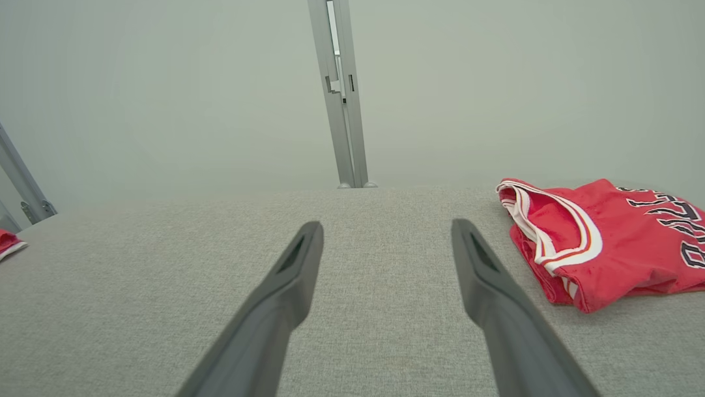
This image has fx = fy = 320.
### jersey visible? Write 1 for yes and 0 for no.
1

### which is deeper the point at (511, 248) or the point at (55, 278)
That would be the point at (55, 278).

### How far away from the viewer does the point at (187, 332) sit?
Close to 288 millimeters.

